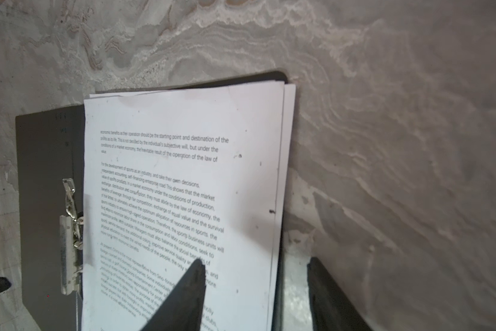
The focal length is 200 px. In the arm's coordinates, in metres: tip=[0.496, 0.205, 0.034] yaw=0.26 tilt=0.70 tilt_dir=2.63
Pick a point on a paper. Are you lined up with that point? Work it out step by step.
Paper: at (180, 197)
Spot straight below the gripper: (268, 256)
Error right in the image ≈ -0.066 m
Error up in the image ≈ 0.024 m
Image right, in the arm's axes = (cos(yaw), sin(yaw)) = (cos(0.26), sin(0.26)) = (0.966, 0.257)
Image up, in the arm's axes = (-sin(yaw), cos(yaw)) = (-0.257, 0.966)
Move = error right · image right + error up · image up = -0.066 · (0.966, 0.257) + 0.024 · (-0.257, 0.966) = (-0.070, 0.006) m
Target = tip + move = (0.496, 0.205) + (-0.070, 0.006) = (0.426, 0.211) m
Length of the move = √((-0.070)² + 0.006²) = 0.070 m
Lined up (within 0.02 m)? 0.070 ≥ 0.02, so no
